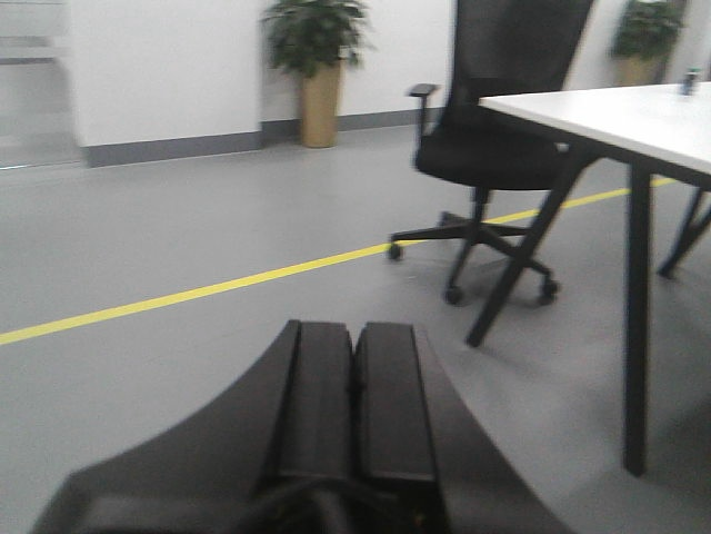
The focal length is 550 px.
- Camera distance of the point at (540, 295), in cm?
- Around 179.3 cm.
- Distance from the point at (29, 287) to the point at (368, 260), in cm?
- It comes to 118.3 cm.
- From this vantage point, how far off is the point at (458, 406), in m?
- Its depth is about 0.094 m.
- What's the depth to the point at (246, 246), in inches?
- Around 87.0 in.
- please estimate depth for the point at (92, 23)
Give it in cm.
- I'd say 293.3 cm.
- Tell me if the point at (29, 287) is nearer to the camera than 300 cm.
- Yes.
